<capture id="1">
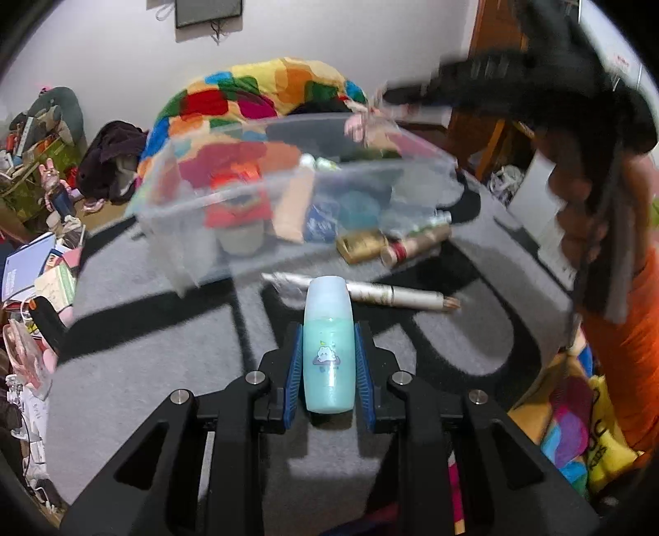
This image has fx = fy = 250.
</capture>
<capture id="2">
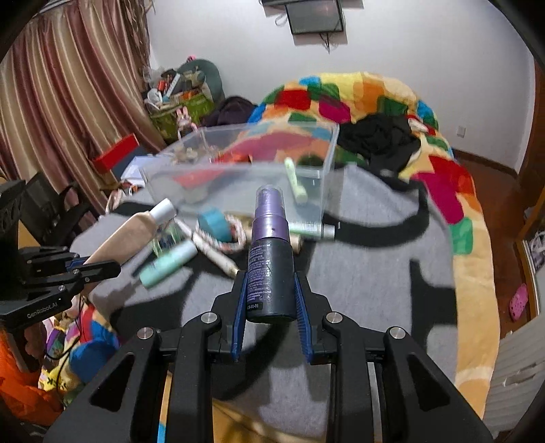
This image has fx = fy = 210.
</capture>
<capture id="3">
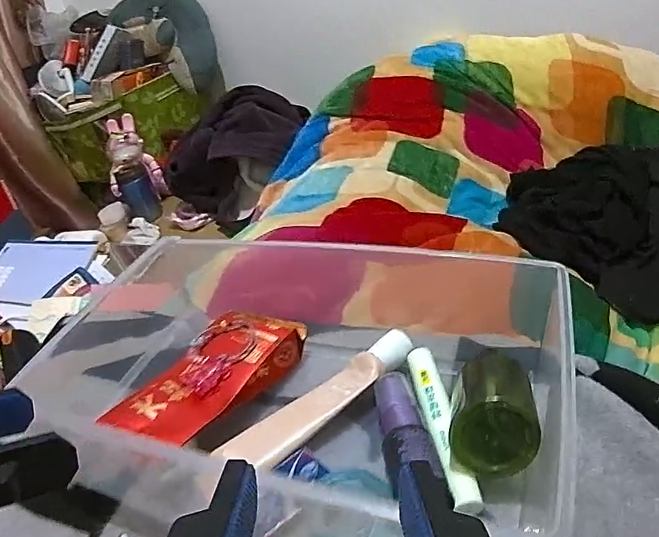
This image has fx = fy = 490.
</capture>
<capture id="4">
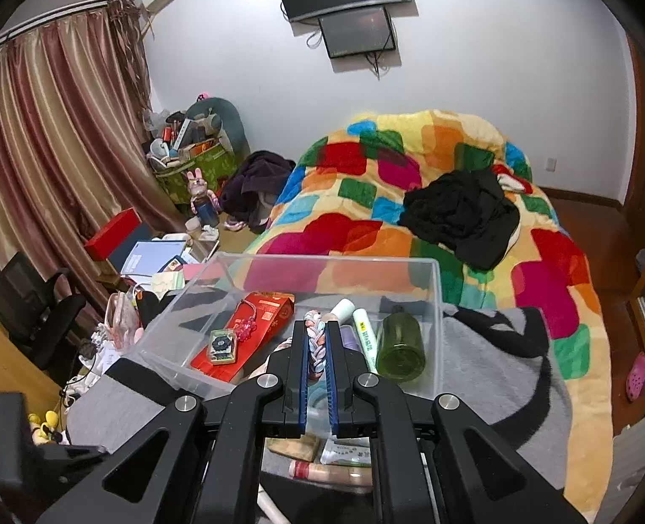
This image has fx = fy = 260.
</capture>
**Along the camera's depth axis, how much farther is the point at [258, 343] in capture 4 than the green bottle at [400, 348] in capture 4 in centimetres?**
5.8 centimeters

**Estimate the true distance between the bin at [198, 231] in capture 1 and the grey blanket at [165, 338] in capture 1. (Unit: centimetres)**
7.7 centimeters

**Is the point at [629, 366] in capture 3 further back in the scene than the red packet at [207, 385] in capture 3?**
yes

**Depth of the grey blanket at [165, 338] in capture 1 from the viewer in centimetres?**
14.1 centimeters

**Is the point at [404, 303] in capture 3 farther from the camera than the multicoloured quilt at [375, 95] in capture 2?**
no

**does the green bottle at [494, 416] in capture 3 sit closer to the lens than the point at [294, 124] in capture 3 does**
yes

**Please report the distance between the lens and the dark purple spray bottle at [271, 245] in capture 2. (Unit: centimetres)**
11.2 centimeters

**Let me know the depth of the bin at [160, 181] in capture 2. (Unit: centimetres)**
25.7 centimeters

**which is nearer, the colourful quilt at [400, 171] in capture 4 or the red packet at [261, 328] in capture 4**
the red packet

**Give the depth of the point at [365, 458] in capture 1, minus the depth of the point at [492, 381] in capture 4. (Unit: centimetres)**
-8.0 centimeters

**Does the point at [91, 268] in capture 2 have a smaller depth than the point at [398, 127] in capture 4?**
yes

